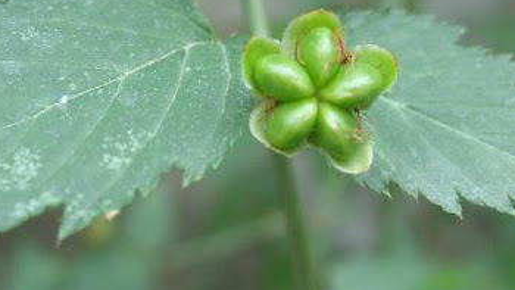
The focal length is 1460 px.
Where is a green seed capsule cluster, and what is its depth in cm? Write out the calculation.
Position in the image: (317, 90)
Edge pixels: (270, 39), (370, 165)
Apparent size = √((370 − 270)² + (165 − 39)²) = 161 px
Physical size ≈ 1.2 cm
Distance = focal length × physical size ÷ apparent size = 1460 × 1.2 ÷ 161 = 10.9 cm
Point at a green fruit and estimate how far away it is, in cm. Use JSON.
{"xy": [353, 86], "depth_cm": 10.4}
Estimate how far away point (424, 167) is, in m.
0.108
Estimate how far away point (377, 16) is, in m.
0.121
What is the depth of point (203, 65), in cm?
11.1
